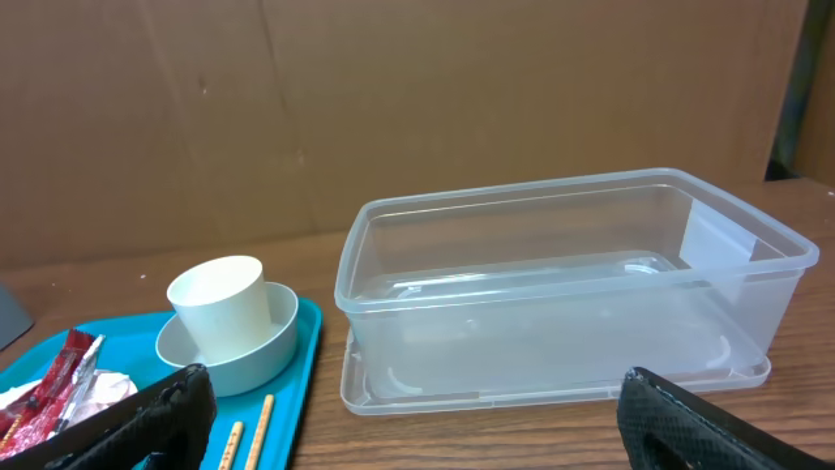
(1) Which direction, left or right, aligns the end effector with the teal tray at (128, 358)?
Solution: left
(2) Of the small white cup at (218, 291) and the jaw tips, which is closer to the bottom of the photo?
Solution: the jaw tips
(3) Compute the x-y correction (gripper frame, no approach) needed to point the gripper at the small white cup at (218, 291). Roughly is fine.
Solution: left by 159 mm, down by 112 mm
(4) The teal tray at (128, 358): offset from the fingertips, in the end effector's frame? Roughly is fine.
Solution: left by 288 mm, down by 218 mm, forward by 257 mm
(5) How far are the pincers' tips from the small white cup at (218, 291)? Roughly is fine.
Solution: about 290 mm
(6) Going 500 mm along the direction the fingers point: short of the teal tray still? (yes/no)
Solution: no
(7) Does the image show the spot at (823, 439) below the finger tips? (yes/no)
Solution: yes
